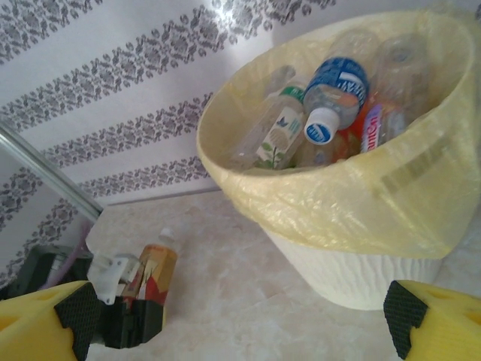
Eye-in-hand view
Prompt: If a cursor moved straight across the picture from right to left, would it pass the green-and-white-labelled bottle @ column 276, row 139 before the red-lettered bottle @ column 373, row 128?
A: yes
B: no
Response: B

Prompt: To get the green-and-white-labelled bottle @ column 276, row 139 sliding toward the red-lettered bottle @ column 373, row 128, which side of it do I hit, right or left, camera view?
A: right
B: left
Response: B

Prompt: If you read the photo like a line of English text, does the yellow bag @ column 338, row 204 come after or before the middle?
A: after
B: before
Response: A

